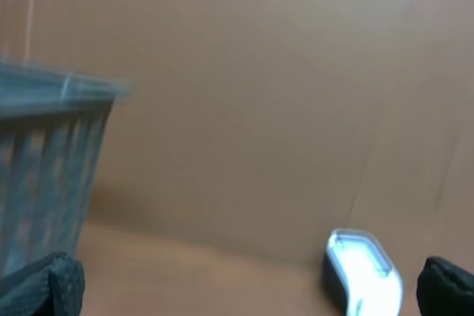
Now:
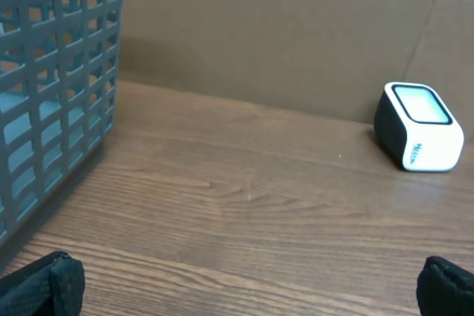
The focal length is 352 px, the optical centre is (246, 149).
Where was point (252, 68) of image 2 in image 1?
[211, 215]
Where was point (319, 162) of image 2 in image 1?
[269, 315]
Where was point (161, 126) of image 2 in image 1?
[118, 274]
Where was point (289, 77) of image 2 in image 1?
[245, 225]
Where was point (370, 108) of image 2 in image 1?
[317, 258]
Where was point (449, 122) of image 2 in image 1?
[387, 276]
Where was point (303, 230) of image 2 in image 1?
out of view
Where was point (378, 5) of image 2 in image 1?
[320, 169]
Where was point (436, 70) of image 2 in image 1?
[373, 225]
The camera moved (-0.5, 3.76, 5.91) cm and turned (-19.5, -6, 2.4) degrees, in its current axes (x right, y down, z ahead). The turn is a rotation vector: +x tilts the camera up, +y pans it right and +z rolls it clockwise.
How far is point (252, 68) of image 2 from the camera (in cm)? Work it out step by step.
In image 1: (211, 215)
Lens distortion: small
With the camera's turn undone = (211, 215) rotated by (19.5, 6, -2.4) degrees = (249, 95)
Shift in y = 95 − 68 = 27 px
Pixels from centre = 95 − 149 = -54 px
Depth = (focal length × move down − pixels from centre × move ahead) ÷ shift = (352 × 3.76 − (-54) × 5.91) ÷ 27 = (1323.52 − (-319.14)) ÷ 27 = 1642.66 ÷ 27 = 60.8 cm
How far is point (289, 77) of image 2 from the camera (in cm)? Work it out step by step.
In image 1: (245, 225)
Lens distortion: small
With the camera's turn undone = (245, 225) rotated by (19.5, 6, -2.4) degrees = (283, 103)
Shift in y = 103 − 77 = 26 px
Pixels from centre = 103 − 149 = -46 px
Depth = (focal length × move down − pixels from centre × move ahead) ÷ shift = (352 × 3.76 − (-46) × 5.91) ÷ 26 = (1323.52 − (-271.86)) ÷ 26 = 1595.38 ÷ 26 = 61.4 cm
